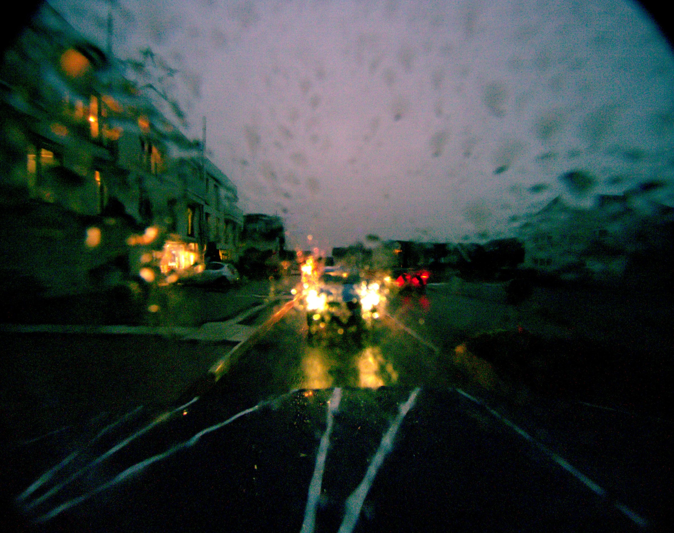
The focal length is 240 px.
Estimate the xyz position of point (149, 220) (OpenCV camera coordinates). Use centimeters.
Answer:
(-1119, -288, 1401)

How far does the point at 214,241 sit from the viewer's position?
22.7 metres

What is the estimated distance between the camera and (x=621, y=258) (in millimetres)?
21597

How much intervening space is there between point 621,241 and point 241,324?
3260cm

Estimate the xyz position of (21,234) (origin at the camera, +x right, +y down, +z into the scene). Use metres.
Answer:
(-10.48, -1.16, 7.84)

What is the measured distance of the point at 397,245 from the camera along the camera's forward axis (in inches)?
2762

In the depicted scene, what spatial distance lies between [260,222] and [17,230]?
3355cm

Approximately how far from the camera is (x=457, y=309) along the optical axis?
9.14m

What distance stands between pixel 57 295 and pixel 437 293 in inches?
680

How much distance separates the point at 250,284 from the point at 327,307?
13852 millimetres

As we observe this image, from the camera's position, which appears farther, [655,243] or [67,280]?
[655,243]

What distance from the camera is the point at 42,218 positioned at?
7099 millimetres

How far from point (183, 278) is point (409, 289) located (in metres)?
12.5

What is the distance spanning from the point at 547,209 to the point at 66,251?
40349 mm

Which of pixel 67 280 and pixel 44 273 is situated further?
pixel 67 280

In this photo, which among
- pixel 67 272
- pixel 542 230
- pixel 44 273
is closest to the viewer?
pixel 44 273

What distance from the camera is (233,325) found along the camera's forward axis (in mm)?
6215

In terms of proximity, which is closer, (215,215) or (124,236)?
(124,236)

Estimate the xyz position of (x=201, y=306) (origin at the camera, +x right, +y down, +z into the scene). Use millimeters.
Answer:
(-5019, 1363, 8710)

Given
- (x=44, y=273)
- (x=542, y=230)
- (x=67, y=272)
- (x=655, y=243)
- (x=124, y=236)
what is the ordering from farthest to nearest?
1. (x=542, y=230)
2. (x=655, y=243)
3. (x=124, y=236)
4. (x=67, y=272)
5. (x=44, y=273)

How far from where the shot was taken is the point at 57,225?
7463 millimetres

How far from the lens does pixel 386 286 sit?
20.2 metres

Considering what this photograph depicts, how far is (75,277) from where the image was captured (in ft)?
31.5
